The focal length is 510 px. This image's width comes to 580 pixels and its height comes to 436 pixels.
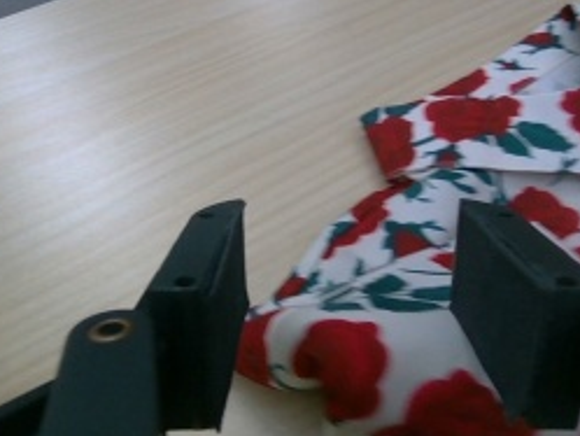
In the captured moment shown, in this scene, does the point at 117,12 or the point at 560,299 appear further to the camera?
the point at 117,12

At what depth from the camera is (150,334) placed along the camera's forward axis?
0.221 feet

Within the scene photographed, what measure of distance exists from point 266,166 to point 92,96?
0.12 meters

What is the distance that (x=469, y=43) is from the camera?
275 mm

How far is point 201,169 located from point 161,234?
0.04 metres

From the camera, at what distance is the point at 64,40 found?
33.2cm

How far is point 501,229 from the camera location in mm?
89

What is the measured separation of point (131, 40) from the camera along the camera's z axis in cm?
32.1

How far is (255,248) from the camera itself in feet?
0.65

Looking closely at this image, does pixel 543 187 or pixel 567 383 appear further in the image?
pixel 543 187

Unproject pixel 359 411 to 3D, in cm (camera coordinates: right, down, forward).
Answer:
(1.8, 4.9, 12.8)

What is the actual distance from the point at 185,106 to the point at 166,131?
0.02 metres

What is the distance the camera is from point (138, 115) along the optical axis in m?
0.27

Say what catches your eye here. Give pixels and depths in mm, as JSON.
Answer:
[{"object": "sleeve", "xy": [341, 360], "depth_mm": 128}, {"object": "collar", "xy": [562, 99], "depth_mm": 214}]

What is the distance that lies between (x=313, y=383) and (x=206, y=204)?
109mm

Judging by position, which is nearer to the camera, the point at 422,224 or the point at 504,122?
the point at 422,224

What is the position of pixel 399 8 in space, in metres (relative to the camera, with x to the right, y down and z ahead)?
(0.069, -0.131, 0.310)

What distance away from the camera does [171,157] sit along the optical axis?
24.1 cm
